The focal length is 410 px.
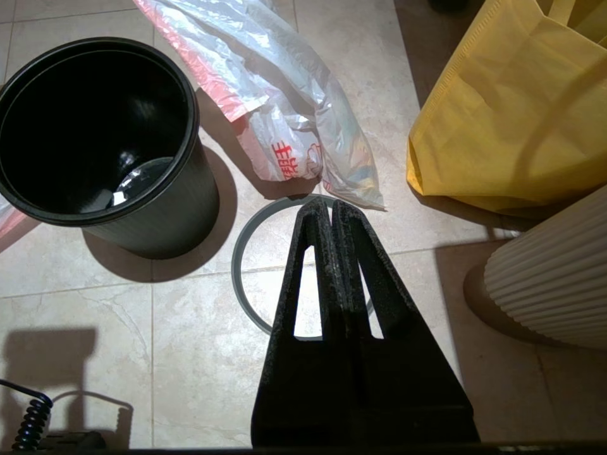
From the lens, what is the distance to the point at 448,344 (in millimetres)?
648

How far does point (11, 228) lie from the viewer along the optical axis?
2.324 ft

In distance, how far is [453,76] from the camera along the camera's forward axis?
1.752 ft

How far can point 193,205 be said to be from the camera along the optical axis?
1.884ft

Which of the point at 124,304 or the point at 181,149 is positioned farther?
the point at 124,304

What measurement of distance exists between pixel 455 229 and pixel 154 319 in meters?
0.53

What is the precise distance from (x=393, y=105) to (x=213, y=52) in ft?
1.25

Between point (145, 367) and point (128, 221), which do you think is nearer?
point (128, 221)

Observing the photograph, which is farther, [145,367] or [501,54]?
[145,367]

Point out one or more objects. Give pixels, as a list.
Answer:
- hoop (235,262)

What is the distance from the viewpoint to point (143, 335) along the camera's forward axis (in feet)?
2.14

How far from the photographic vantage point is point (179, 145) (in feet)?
2.30

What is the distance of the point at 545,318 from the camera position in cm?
48.3

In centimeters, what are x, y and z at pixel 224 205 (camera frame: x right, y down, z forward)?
(-14.3, -4.0, 72.0)

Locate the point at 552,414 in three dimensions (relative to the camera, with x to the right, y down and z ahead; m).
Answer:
(0.384, 0.288, 0.616)

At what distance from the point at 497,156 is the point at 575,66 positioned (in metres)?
0.16

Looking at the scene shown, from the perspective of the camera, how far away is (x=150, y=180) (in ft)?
2.39
